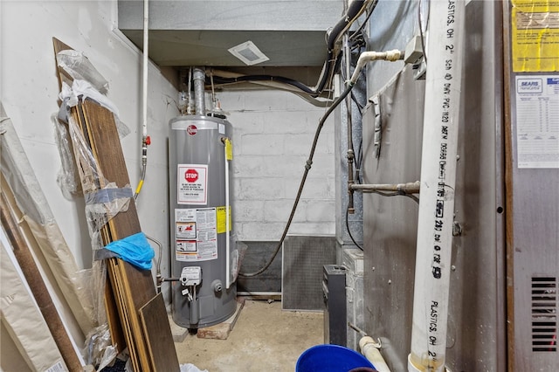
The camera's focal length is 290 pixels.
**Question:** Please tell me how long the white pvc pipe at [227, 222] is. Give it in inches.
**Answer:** That's around 36.4 inches.

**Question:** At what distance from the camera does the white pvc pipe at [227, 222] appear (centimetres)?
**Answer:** Depth: 180.1 centimetres.

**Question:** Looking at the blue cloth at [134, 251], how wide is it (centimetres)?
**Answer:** The blue cloth at [134, 251]: about 19.1 centimetres.

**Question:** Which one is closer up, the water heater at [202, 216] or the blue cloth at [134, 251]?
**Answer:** The blue cloth is closer to the camera.

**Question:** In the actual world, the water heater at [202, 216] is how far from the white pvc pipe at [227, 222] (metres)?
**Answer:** Roughly 0.181 metres in a straight line.

